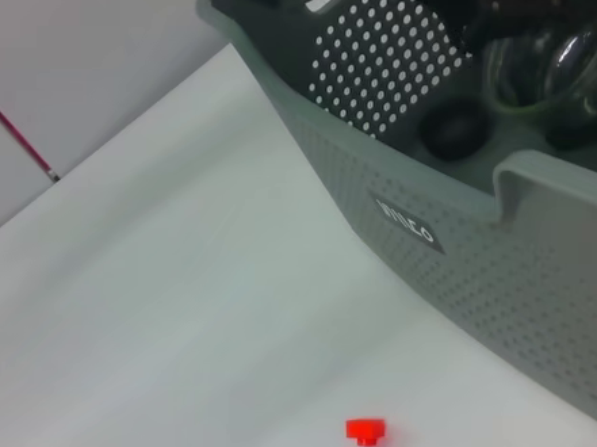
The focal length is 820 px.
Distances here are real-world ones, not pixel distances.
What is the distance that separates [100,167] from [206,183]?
16.4 cm

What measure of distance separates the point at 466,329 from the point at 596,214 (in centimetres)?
21.1

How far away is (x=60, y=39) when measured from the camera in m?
0.789

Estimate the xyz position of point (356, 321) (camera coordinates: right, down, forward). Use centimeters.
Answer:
(3.6, 6.1, 50.8)

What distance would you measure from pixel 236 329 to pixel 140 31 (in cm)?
39.2

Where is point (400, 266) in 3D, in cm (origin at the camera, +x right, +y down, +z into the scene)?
(5.8, 2.5, 47.3)

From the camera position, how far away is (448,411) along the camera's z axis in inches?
17.06

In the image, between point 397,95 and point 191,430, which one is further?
point 397,95

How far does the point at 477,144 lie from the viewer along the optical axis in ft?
1.867

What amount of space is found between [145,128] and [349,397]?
17.39 inches

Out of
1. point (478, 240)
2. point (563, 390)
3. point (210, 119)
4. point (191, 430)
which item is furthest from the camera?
point (210, 119)

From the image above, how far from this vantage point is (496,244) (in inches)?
12.74

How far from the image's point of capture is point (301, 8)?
20.49 inches

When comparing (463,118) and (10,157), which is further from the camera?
(10,157)

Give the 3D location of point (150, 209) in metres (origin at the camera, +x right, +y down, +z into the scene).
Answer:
(-0.129, -0.012, 0.712)

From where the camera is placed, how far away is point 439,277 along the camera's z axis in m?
0.413

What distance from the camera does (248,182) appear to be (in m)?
0.669

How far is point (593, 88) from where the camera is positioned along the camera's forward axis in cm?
48.6

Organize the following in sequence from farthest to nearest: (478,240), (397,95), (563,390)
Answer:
(397,95)
(563,390)
(478,240)

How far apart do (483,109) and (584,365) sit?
263mm

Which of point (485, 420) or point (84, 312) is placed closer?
point (485, 420)

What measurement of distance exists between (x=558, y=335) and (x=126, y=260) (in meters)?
0.418

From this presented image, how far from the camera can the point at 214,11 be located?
44.4 centimetres
